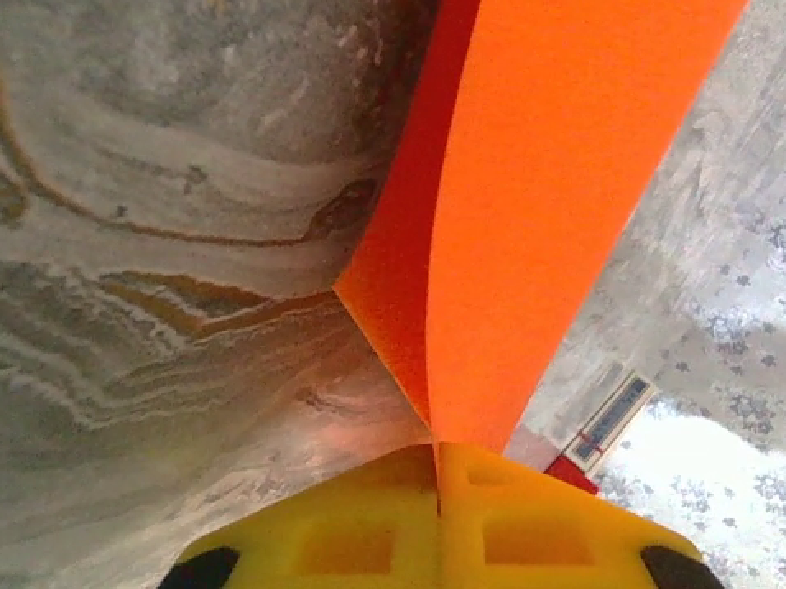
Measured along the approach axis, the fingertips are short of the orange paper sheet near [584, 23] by 20mm.
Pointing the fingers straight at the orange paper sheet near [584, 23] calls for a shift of 19mm to the right and 61mm up.
